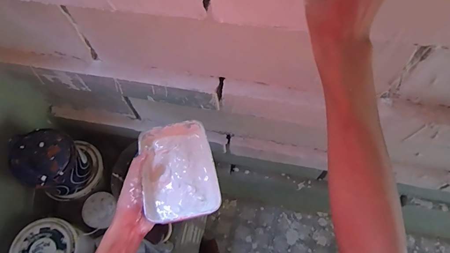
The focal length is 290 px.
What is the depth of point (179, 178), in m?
0.45
